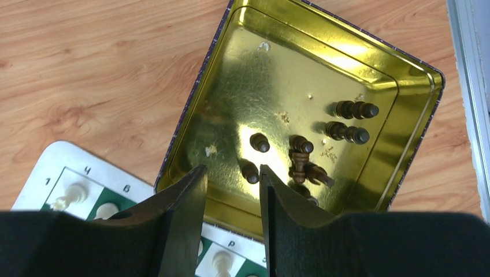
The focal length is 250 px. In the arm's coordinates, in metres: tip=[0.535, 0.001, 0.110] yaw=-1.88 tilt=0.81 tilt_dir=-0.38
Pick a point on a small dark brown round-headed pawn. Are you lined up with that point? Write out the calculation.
Small dark brown round-headed pawn: at (259, 141)
Going straight down, the gripper lands at: (229, 154)
Gap right in the image ≈ 0.027 m
Gap up in the image ≈ 0.012 m
Image right, in the arm's axes = (cos(yaw), sin(yaw)) = (cos(-1.88), sin(-1.88)) = (-0.304, -0.953)
Image up, in the arm's axes = (-sin(yaw), cos(yaw)) = (0.953, -0.304)
Move = gap right * image right + gap up * image up = 0.027 * (-0.304, -0.953) + 0.012 * (0.953, -0.304) = (0.003, -0.029) m
New position = tip + move = (0.535, 0.001) + (0.003, -0.029) = (0.538, -0.028) m
Distance to move = sqrt(0.003^2 + (-0.029)^2) = 0.029 m
Lined up (within 0.02 m)? 0.029 >= 0.02, so no
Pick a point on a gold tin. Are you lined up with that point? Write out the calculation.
Gold tin: at (293, 62)
Going straight down, the gripper lands at: (229, 154)
Gap right in the image ≈ 0.057 m
Gap up in the image ≈ 0.083 m
Image right, in the arm's axes = (cos(yaw), sin(yaw)) = (cos(-1.88), sin(-1.88)) = (-0.304, -0.953)
Image up, in the arm's axes = (-sin(yaw), cos(yaw)) = (0.953, -0.304)
Move = gap right * image right + gap up * image up = 0.057 * (-0.304, -0.953) + 0.083 * (0.953, -0.304) = (0.062, -0.080) m
New position = tip + move = (0.535, 0.001) + (0.062, -0.080) = (0.597, -0.079) m
Distance to move = sqrt(0.062^2 + (-0.080)^2) = 0.101 m
Lined up (within 0.02 m)? 0.101 >= 0.02, so no
